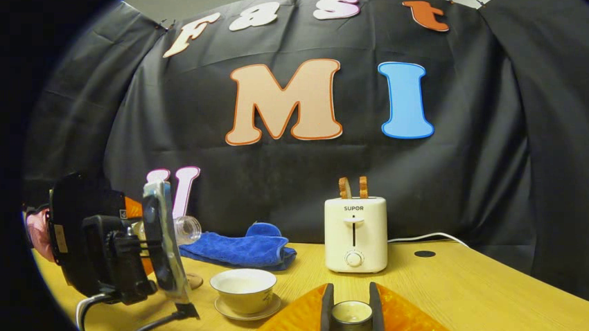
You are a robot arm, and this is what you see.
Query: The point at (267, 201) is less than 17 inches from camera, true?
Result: nope
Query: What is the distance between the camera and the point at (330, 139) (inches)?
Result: ~27.4 inches
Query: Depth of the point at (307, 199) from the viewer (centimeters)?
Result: ~72.8 centimeters
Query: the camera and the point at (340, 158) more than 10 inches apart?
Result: yep
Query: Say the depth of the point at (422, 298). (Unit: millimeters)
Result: ~237 millimeters
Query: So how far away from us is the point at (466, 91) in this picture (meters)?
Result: ~0.555 meters
